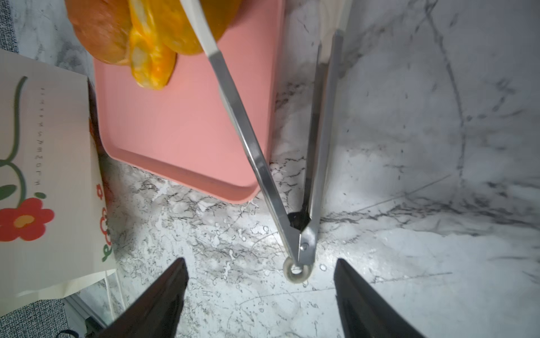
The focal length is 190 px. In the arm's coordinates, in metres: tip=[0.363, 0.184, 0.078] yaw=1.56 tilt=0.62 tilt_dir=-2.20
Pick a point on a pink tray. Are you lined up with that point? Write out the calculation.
Pink tray: at (167, 130)
Where the gripper would land, going straight down: (287, 236)
Error right in the picture ≈ -0.156 m
Error up in the picture ≈ 0.068 m
Picture right, in the arm's axes = (cos(yaw), sin(yaw)) = (cos(1.56), sin(1.56)) = (0.011, 1.000)
Picture up, in the arm's axes = (-sin(yaw), cos(yaw)) = (-1.000, 0.011)
Move = error right · picture right + error up · picture up = -0.156 · (0.011, 1.000) + 0.068 · (-1.000, 0.011) = (-0.070, -0.155) m
Goal = tip + move = (0.363, 0.184) + (-0.070, -0.155) = (0.293, 0.029) m
Distance to move = √((-0.070)² + (-0.155)²) = 0.170 m
Lined up (within 0.02 m)? 0.170 ≥ 0.02, so no
